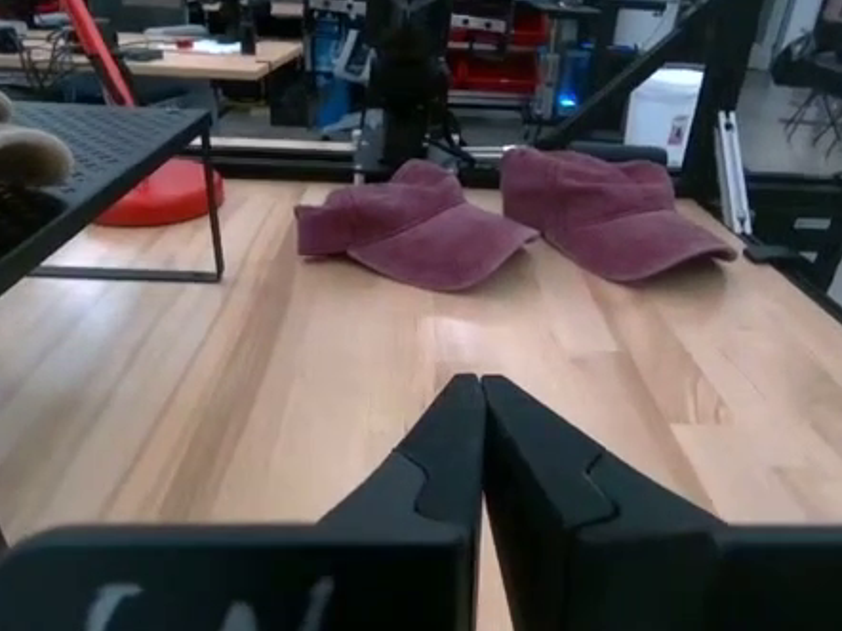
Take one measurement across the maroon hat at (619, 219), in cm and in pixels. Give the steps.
Actual size ≈ 19.8 cm
Edge pixels: (503, 204), (709, 232)
Size in the image = √((709 - 503)² + (232 - 204)²) = 208 px
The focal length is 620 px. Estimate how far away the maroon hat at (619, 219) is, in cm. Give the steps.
Depth = focal length × actual size / size in the image = 620 × 19.8 / 208 = 59.0 cm
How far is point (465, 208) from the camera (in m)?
0.551
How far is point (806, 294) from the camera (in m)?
0.553
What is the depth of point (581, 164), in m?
0.621
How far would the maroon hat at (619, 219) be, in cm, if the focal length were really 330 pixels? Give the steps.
Depth = focal length × actual size / size in the image = 330 × 19.8 / 208 = 31.4 cm
